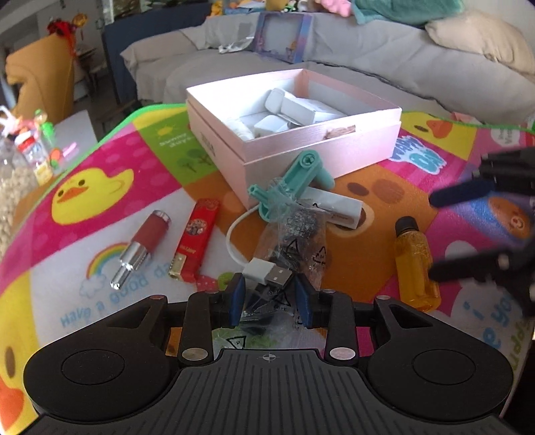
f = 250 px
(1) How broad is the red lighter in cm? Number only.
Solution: 2.2
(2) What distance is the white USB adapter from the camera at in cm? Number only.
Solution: 19.9
